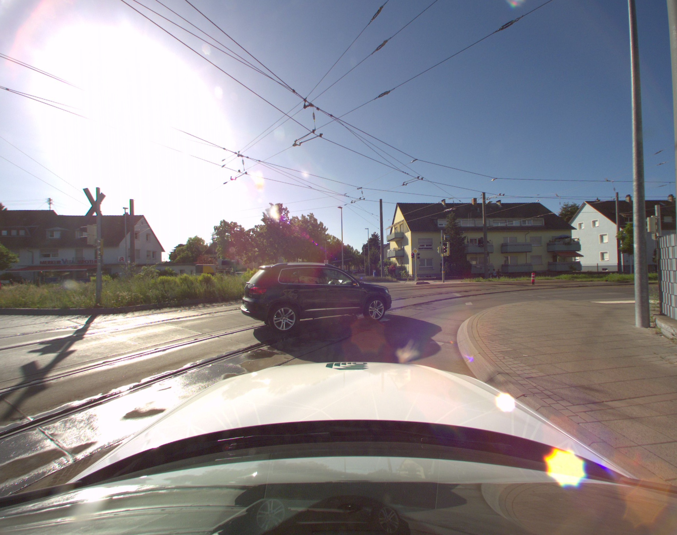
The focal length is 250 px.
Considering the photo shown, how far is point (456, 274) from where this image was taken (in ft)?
102

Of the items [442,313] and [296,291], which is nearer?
[296,291]

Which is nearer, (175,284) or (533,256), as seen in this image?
(175,284)

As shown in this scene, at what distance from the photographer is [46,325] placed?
7051 millimetres

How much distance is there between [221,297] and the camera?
1206cm

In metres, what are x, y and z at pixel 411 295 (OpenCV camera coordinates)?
(3.49, 1.48, 12.96)

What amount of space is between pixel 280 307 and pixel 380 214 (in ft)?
89.2

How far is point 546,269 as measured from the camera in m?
36.9

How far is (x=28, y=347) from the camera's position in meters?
5.11

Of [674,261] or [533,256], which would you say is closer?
[674,261]

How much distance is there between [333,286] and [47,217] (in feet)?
183

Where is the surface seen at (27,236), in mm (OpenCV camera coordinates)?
(-44270, -4151, 35485)

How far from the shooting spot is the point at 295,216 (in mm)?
61140

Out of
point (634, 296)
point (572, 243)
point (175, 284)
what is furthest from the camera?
point (572, 243)

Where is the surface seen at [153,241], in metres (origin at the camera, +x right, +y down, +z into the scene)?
(-32.11, -4.05, 42.99)

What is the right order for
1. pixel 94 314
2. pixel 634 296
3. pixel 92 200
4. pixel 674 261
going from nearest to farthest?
pixel 674 261, pixel 634 296, pixel 94 314, pixel 92 200

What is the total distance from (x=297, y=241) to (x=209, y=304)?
36.9m

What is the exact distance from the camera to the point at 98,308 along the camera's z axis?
909 centimetres

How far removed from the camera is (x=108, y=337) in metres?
5.81

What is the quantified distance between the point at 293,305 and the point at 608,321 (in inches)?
272

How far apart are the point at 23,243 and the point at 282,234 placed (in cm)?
3433

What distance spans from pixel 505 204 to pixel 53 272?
230ft

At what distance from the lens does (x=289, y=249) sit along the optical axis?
45992 mm
